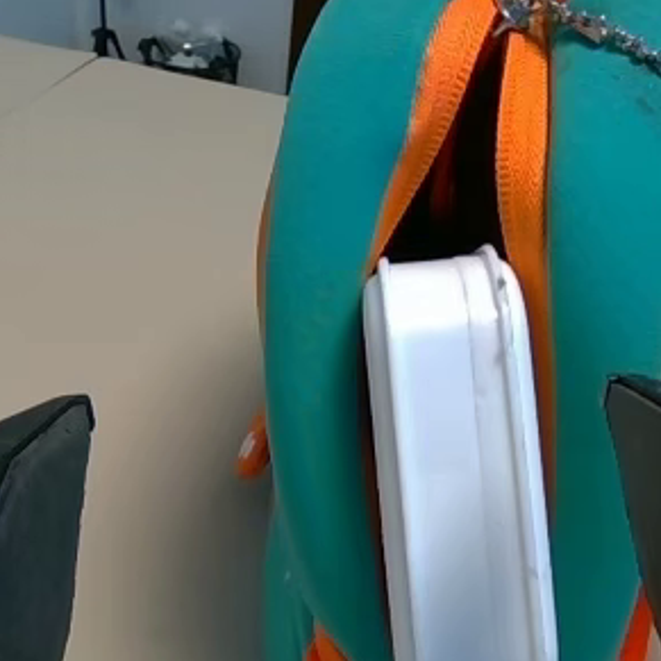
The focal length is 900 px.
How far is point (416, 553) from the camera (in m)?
0.159
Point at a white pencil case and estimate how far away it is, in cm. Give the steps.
Position in the image: (464, 473)
Edges: (377, 488), (540, 473)
Span in pixels = √((540 − 377)² + (488 − 473)²) = 164 px
Physical span ≈ 2.8 cm
Distance from the camera = focal length × physical span / span in pixels = 900 × 2.8 / 164 = 15.4 cm
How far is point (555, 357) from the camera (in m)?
0.157
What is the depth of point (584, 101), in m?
0.159
